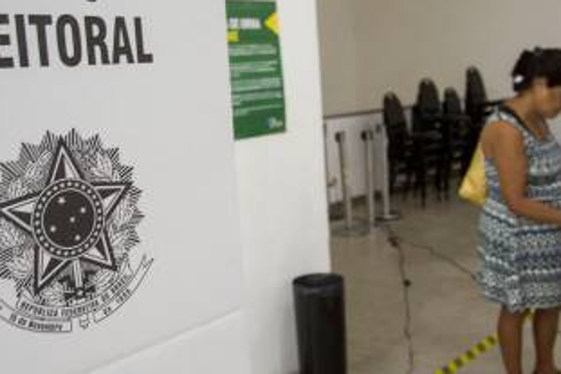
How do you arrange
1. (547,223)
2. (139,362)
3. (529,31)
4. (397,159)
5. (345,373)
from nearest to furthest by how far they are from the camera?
(139,362)
(547,223)
(345,373)
(397,159)
(529,31)

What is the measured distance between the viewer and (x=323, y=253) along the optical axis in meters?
3.00

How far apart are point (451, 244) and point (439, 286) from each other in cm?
102

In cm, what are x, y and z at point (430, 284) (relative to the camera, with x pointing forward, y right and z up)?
(428, 100, -66)

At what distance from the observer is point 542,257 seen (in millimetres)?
2407

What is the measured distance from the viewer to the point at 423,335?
3.48 meters

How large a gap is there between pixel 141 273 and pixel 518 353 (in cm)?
230

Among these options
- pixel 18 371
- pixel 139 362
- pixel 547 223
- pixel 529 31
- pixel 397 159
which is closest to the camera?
pixel 18 371

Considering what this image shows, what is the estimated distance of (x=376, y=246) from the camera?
5.26 metres

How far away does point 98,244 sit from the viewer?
0.65m

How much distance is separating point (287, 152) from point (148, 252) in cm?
209

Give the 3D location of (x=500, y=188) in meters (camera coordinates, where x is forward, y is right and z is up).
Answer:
(2.39, 0.81, -0.01)

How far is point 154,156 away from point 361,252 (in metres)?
4.54

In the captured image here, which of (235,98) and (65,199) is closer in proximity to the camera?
(65,199)

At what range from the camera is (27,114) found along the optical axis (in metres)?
0.59

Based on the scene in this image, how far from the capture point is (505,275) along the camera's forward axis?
245 centimetres

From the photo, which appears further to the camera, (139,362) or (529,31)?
(529,31)

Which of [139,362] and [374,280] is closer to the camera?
[139,362]

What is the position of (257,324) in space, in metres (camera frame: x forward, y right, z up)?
(2.74, -0.10, -0.60)

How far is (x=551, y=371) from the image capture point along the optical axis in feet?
9.17

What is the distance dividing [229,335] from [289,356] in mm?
2209

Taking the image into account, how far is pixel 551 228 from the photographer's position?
2392mm

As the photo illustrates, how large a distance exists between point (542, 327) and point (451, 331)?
88 cm
